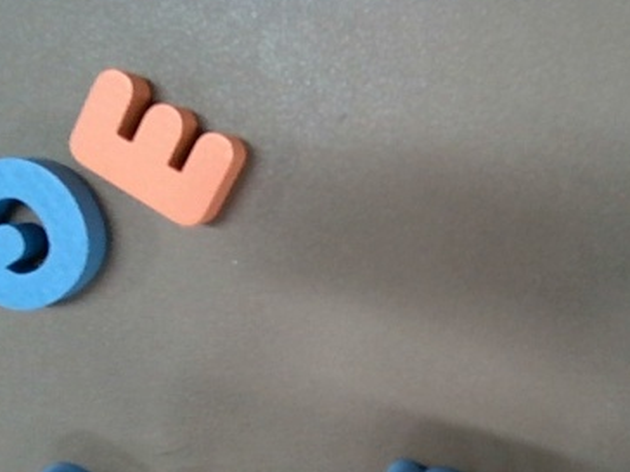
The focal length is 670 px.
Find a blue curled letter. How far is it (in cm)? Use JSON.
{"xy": [23, 265], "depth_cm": 14.6}
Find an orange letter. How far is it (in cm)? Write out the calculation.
Location: (180, 175)
Edge pixels: (83, 103), (227, 192)
Size in the image = √((227 − 83)² + (192 − 103)²) = 169 px
True size ≈ 3.4 cm
Depth = focal length × true size / size in the image = 670 × 3.4 / 169 = 13.5 cm
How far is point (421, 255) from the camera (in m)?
0.14
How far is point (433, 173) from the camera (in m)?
0.13
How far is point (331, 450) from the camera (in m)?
0.15
